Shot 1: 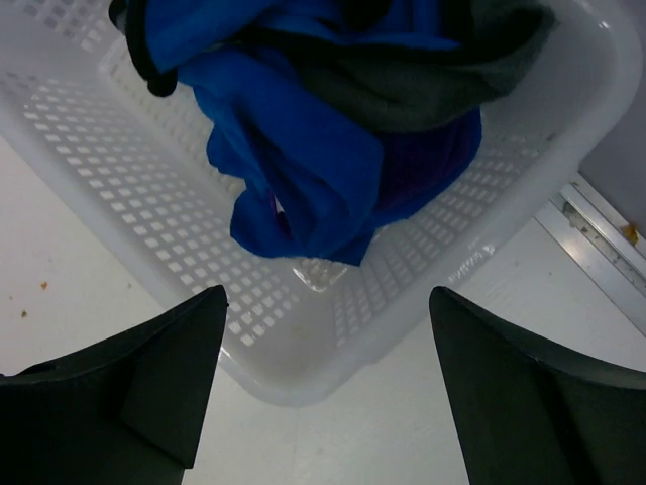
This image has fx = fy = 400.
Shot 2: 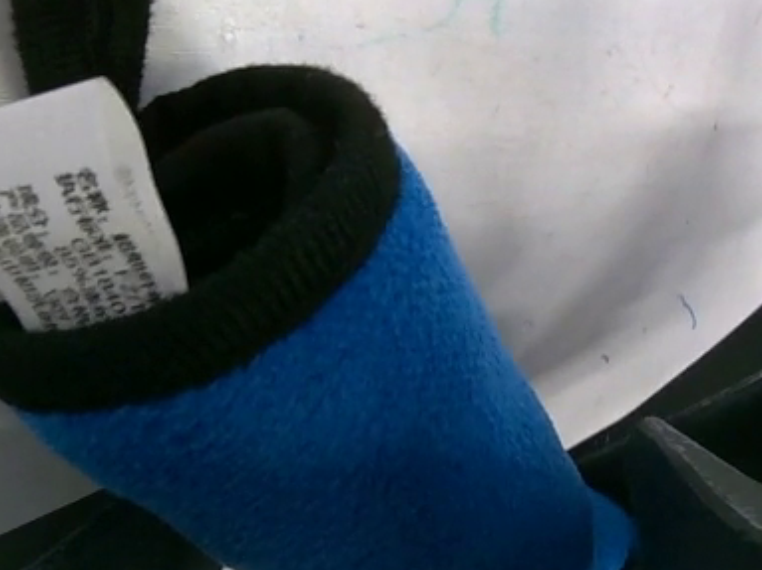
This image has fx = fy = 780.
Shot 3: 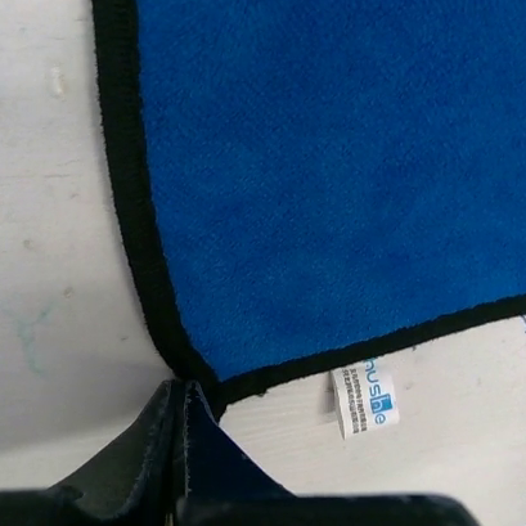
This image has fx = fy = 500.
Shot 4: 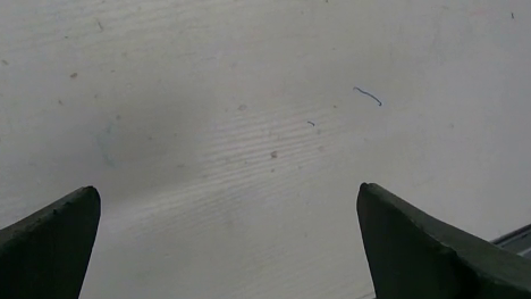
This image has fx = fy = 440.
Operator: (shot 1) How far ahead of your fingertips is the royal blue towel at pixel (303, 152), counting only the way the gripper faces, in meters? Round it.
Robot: 0.09 m.
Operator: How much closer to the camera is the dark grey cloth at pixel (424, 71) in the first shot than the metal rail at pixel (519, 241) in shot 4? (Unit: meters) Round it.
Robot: 0.17 m.
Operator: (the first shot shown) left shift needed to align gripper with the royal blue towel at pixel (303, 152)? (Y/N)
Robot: Y.
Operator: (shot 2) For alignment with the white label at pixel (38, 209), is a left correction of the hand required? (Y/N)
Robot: Y.
